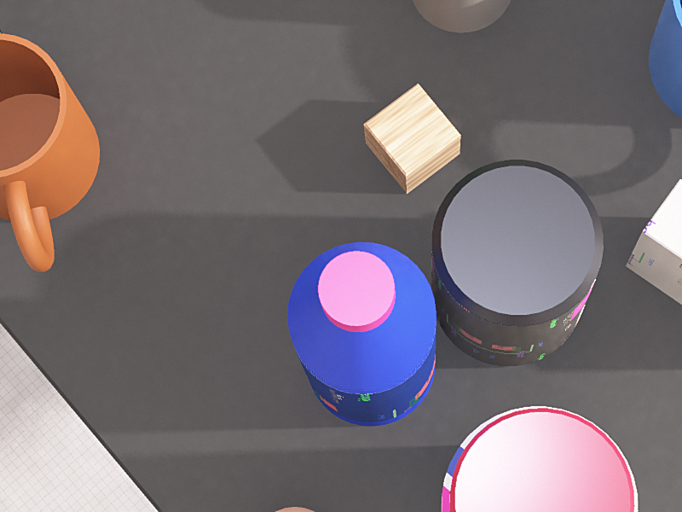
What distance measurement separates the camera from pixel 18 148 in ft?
2.909

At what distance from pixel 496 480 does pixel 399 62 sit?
269 millimetres

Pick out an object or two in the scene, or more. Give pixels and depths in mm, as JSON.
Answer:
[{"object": "cube", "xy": [412, 138], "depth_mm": 847}, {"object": "mug", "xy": [26, 133], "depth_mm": 888}]

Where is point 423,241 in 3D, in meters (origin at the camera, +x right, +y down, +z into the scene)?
(0.041, -0.007, 0.869)

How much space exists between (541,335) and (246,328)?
0.521 feet

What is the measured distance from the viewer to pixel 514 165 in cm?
76.2

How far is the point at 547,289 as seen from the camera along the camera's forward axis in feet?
2.456

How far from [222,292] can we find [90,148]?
0.315 ft

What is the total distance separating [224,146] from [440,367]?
6.15 inches

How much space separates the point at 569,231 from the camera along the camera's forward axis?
75.4cm

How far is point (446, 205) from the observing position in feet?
2.496

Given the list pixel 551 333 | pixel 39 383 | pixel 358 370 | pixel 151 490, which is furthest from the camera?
pixel 39 383

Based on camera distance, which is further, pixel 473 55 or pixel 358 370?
pixel 473 55

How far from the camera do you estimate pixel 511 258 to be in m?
0.752

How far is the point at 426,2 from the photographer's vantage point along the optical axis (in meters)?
0.872

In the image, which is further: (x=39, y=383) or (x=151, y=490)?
(x=39, y=383)

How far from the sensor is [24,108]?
891 mm

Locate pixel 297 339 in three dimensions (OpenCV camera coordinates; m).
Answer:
(-0.018, 0.035, 0.735)
